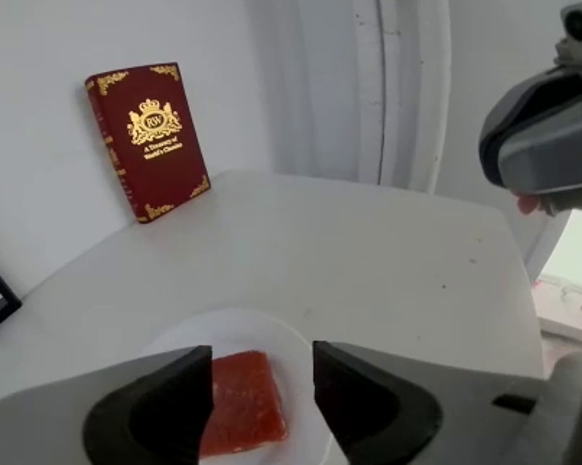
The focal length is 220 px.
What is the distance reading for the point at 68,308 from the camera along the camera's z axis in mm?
185

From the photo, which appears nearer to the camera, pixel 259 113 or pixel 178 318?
pixel 178 318

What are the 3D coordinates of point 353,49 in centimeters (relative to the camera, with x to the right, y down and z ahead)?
(24.5, -65.5, 65.1)

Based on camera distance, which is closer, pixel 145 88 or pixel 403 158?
pixel 145 88

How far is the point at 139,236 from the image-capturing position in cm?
31.7

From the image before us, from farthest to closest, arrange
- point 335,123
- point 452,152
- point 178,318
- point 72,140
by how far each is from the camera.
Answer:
point 335,123, point 452,152, point 72,140, point 178,318

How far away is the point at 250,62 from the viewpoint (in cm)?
52.7

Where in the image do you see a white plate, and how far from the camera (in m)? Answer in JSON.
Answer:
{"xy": [243, 331], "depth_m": 0.165}

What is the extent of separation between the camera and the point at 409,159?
633 millimetres

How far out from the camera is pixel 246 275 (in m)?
0.228

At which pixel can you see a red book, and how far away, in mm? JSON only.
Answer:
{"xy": [150, 140], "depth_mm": 319}

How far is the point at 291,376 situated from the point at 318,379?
0.196 feet

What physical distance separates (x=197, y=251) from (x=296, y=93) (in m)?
0.761

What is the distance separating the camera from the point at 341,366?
72mm

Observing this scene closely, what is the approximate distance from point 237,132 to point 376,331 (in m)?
0.570

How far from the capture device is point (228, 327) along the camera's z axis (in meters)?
0.168

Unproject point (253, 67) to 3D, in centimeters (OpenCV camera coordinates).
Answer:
(-9.5, -48.7, 54.1)

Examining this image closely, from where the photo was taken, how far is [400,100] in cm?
54.8

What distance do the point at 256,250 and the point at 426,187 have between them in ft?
2.083
